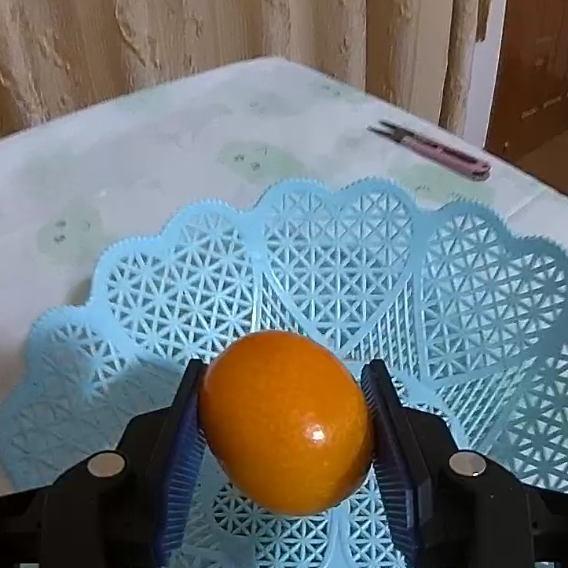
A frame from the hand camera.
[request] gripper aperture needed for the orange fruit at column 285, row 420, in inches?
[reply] 1.3 inches
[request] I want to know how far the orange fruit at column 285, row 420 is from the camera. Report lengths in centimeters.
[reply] 9.2 centimeters
